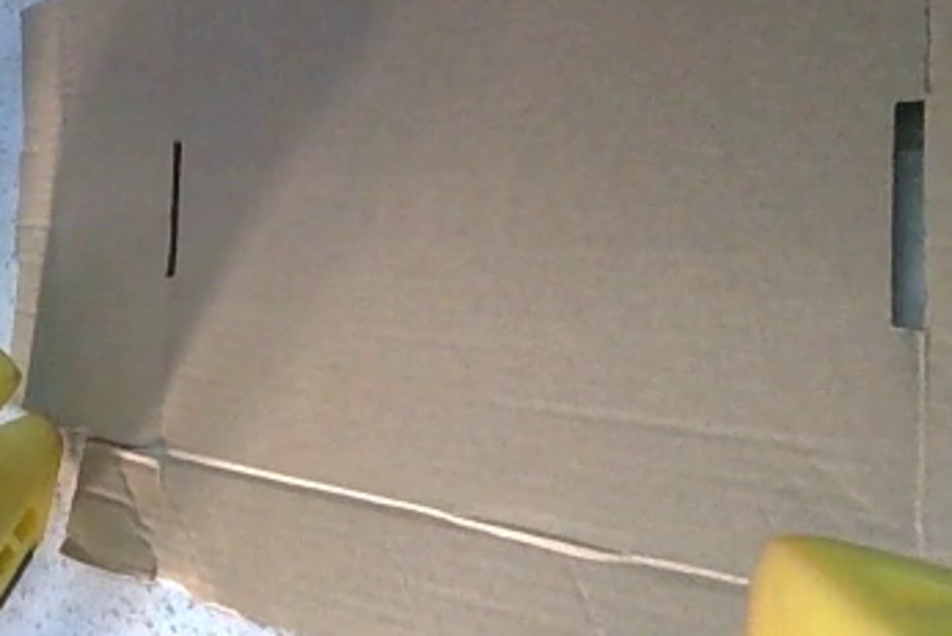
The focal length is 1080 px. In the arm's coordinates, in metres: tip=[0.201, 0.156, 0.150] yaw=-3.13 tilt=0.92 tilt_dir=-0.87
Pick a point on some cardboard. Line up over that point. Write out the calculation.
Cardboard: pixel (460, 279)
Going straight down, the gripper lands at: (829, 496)
Error right in the picture ≈ -0.078 m
Error up in the picture ≈ 0.047 m
Picture right, in the arm's axes = (cos(yaw), sin(yaw)) = (cos(-3.13), sin(-3.13)) = (-1.000, -0.012)
Picture up, in the arm's axes = (-sin(yaw), cos(yaw)) = (0.012, -1.000)
Move = error right × picture right + error up × picture up = -0.078 × (-1.000, -0.012) + 0.047 × (0.012, -1.000) = (0.079, -0.046) m
Target = tip + move = (0.201, 0.156) + (0.079, -0.046) = (0.280, 0.110) m
Distance to move = √(0.079² + (-0.046)²) = 0.091 m
Lined up before moving (within 0.02 m)? 0.091 ≥ 0.02, so no
